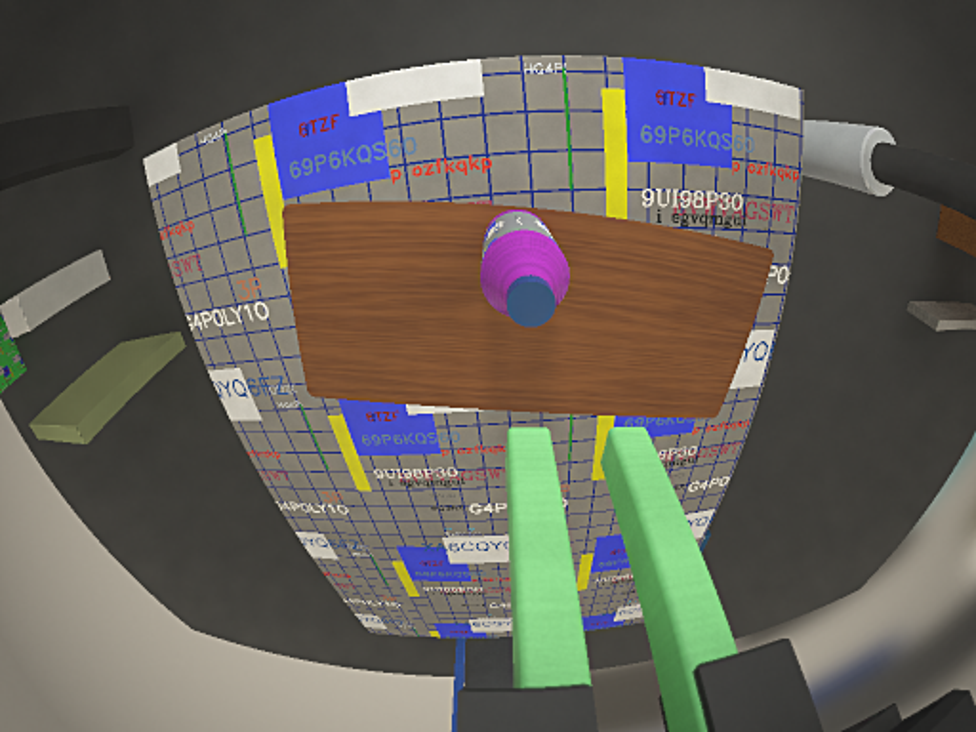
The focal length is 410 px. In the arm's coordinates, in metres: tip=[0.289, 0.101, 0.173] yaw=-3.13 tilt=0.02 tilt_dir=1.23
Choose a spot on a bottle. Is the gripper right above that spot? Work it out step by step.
Bottle: at (519, 264)
Spot straight below the gripper: (538, 298)
Gap right in the image ≈ -0.011 m
Gap up in the image ≈ 0.013 m
Image right, in the arm's axes = (cos(yaw), sin(yaw)) = (cos(-3.13), sin(-3.13)) = (-1.000, -0.012)
Image up, in the arm's axes = (-sin(yaw), cos(yaw)) = (0.012, -1.000)
Move = gap right × image right + gap up × image up = -0.011 × (-1.000, -0.012) + 0.013 × (0.012, -1.000) = (0.011, -0.013) m
New position = tip + move = (0.289, 0.101) + (0.011, -0.013) = (0.300, 0.088) m
Distance to move = √(0.011² + (-0.013)²) = 0.017 m
Lined up (within 0.02 m)? 0.017 < 0.02, so yes
